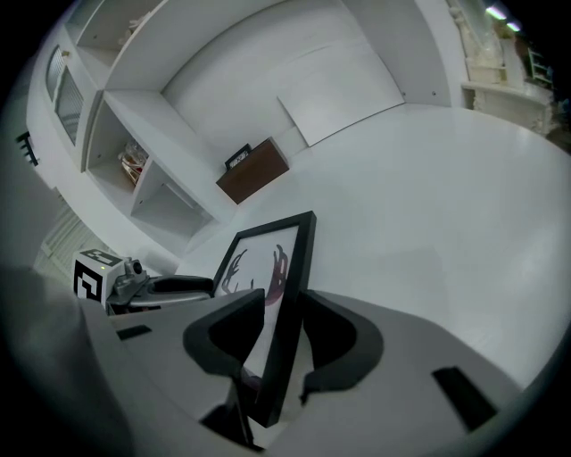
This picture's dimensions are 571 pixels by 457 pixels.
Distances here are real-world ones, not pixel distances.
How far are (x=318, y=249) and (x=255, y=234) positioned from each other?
4.16 inches

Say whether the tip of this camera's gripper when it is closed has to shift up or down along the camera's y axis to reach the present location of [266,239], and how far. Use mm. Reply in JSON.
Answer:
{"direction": "up", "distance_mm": 33}

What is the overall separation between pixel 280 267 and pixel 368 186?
151 millimetres

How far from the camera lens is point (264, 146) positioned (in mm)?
312

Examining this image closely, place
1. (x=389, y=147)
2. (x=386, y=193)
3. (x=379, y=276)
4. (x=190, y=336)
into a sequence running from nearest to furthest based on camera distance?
(x=190, y=336) < (x=379, y=276) < (x=386, y=193) < (x=389, y=147)

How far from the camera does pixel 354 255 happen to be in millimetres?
114

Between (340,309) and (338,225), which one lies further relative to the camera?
(338,225)

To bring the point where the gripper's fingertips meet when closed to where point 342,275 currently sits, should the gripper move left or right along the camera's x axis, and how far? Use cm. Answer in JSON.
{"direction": "right", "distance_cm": 5.6}

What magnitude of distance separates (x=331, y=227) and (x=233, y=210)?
0.318 metres

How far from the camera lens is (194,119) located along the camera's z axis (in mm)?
340

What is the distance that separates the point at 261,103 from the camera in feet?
1.117

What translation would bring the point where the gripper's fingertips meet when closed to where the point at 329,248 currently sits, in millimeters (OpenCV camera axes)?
(52, -29, 28)

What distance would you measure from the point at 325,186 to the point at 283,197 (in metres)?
0.090

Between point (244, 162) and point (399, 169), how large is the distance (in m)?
0.341

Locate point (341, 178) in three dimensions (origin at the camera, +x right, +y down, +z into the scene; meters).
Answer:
(0.088, -0.075, 0.202)

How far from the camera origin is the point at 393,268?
0.087m

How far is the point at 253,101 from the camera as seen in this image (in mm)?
334

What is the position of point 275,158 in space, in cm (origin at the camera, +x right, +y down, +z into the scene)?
(-2.9, -17.6, 33.4)

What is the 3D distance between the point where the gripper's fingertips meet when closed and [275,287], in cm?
2.0

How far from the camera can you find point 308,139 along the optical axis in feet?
1.280

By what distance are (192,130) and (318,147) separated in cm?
42.5

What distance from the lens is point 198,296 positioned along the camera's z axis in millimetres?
134

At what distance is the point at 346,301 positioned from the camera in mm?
74

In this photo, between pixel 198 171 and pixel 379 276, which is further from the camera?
pixel 198 171

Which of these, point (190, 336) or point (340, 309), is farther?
point (340, 309)

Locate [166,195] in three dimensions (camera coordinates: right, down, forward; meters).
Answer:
(-0.500, -0.127, 0.447)

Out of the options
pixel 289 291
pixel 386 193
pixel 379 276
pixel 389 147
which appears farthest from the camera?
pixel 389 147
